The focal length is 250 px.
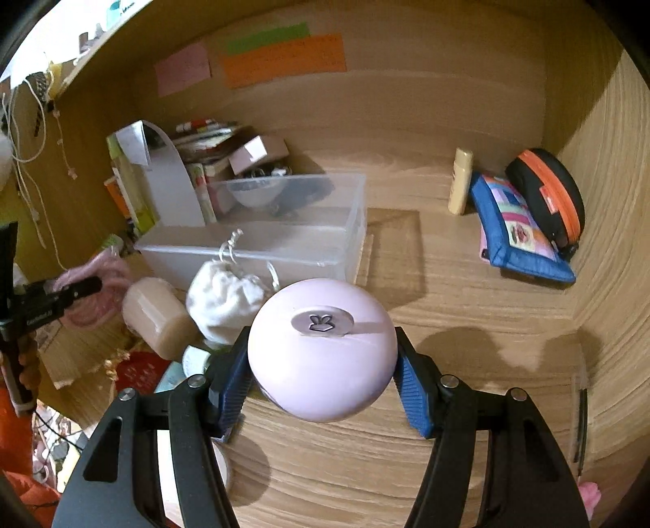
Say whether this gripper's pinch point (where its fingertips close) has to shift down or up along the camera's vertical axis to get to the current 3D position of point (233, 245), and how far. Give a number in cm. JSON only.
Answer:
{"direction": "up", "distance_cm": 5.9}

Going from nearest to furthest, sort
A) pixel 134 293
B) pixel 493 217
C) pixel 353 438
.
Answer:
pixel 353 438 < pixel 134 293 < pixel 493 217

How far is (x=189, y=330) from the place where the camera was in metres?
0.207

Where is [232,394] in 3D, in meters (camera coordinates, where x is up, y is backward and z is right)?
(-0.042, -0.074, -0.030)

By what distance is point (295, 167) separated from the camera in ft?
1.370

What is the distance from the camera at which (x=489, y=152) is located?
0.294 metres

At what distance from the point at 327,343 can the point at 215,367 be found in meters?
0.042

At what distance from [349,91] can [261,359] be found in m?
0.376

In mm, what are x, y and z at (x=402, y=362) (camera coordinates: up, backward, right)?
(-35, -89, 31)

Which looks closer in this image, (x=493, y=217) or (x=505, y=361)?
(x=505, y=361)

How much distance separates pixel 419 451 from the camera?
0.137 m

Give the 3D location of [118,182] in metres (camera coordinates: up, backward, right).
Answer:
(0.158, -0.321, -0.365)

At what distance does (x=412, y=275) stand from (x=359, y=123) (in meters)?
0.246

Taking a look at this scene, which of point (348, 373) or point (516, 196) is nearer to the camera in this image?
point (348, 373)

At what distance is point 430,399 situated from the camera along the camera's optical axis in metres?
0.064

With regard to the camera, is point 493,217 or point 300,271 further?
point 493,217

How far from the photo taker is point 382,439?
14.9 cm

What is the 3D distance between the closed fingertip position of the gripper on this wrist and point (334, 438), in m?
0.091

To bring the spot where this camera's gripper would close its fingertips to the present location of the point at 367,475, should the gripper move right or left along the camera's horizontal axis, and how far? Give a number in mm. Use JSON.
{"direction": "right", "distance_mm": 31}

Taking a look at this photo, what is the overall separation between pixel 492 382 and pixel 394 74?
392 mm

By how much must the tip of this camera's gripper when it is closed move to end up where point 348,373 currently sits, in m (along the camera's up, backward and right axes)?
(0.002, 0.050, 0.008)

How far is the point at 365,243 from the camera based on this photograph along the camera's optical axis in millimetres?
315

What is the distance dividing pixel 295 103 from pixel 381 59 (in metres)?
0.154

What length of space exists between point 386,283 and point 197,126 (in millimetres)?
417

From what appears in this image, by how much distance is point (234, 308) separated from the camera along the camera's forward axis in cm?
17.0

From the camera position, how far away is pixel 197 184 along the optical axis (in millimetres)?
359

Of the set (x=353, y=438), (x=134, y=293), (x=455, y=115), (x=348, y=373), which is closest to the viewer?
(x=348, y=373)
